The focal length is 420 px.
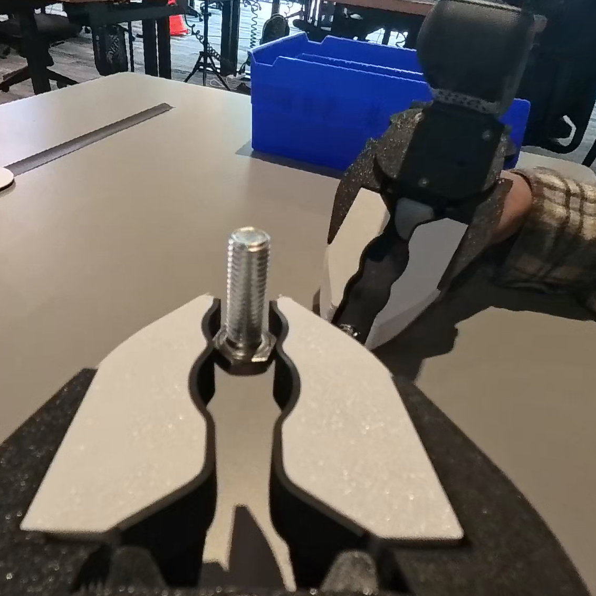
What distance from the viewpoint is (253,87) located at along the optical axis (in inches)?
19.30

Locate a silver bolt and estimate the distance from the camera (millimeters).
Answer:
(247, 277), 100 millimeters

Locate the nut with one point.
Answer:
[347,327]

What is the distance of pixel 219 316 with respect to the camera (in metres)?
0.122

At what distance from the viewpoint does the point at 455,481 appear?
0.073 meters

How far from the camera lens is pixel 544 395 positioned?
0.884 ft

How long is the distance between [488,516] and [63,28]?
3203mm

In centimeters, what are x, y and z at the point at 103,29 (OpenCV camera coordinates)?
(-138.7, -184.4, 298.4)

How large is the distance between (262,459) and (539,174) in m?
0.278

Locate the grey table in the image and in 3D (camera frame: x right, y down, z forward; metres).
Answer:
[16, 375], at (-0.153, 0.043, 0.209)

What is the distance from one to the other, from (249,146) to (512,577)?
54.5cm

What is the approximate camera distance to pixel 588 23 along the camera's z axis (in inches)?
63.11

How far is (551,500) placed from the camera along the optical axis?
211 mm

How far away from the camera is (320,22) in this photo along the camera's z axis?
9.433 feet

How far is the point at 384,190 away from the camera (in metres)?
0.284

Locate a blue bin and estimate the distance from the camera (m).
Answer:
(317, 107), 0.482 m

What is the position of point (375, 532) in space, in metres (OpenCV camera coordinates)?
(0.011, 0.036, 0.063)
